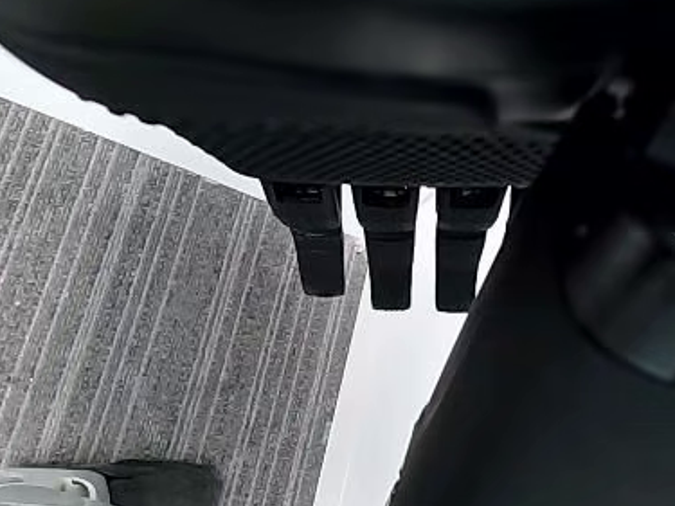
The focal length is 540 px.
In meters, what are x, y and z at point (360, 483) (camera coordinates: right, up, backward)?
(0.022, -0.228, -0.516)

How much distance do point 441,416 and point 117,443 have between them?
1.951 ft

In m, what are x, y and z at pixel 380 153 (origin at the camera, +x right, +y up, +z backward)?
(0.007, 0.014, -0.081)

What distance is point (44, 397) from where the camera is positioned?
0.573 meters

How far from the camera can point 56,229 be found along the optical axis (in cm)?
62.4

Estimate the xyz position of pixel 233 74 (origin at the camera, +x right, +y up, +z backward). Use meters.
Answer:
(-0.010, 0.017, -0.059)

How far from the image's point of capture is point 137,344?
2.004 feet

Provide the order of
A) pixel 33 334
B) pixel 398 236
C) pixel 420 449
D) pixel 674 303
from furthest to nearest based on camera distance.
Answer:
pixel 33 334 → pixel 398 236 → pixel 420 449 → pixel 674 303

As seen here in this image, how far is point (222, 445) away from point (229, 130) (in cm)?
58.8

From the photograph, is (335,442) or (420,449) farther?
(335,442)

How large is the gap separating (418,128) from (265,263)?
2.042ft

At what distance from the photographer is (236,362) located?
2.083 feet

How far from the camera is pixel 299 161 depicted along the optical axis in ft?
0.279

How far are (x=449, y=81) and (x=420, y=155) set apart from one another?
2.6cm

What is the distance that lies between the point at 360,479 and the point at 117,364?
28.2cm

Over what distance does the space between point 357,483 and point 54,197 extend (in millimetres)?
430

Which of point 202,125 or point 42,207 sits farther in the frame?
point 42,207

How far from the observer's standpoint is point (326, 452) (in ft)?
2.052

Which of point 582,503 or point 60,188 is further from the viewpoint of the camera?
point 60,188

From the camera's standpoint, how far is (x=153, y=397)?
0.599 metres

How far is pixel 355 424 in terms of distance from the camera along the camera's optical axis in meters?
0.578

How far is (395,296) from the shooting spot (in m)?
0.187

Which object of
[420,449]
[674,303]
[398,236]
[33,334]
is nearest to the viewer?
[674,303]
